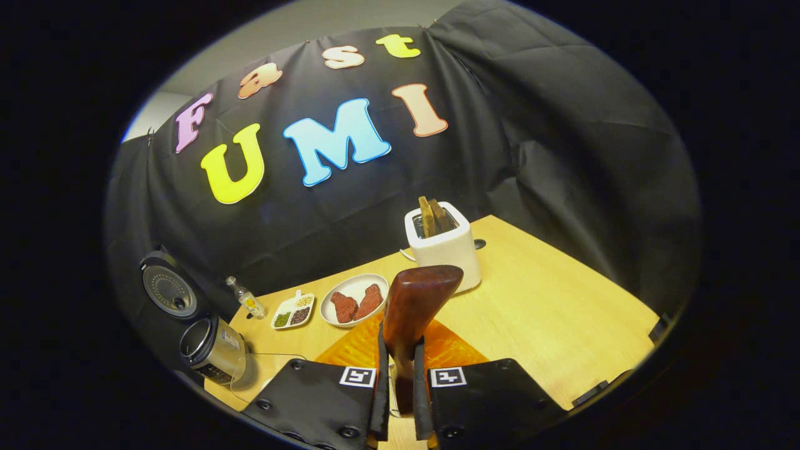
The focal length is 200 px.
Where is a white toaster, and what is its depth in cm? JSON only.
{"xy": [448, 247], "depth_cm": 34.1}
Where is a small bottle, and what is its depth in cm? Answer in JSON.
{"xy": [245, 297], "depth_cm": 48.1}
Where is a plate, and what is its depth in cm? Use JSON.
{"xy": [354, 285], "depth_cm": 55.7}
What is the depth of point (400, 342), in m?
0.086
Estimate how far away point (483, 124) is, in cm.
71.6
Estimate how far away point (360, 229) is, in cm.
79.2
